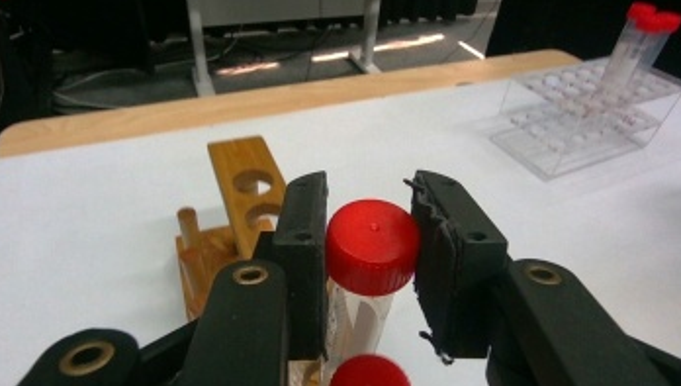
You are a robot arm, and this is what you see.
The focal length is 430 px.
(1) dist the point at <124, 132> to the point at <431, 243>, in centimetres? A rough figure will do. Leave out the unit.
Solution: 44
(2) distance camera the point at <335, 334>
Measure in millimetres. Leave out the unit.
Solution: 98
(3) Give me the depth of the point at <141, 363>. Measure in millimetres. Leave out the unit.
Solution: 61
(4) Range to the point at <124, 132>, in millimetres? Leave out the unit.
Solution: 441
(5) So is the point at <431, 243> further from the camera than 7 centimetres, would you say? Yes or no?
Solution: Yes
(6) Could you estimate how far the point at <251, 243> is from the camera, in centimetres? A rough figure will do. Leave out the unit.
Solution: 20
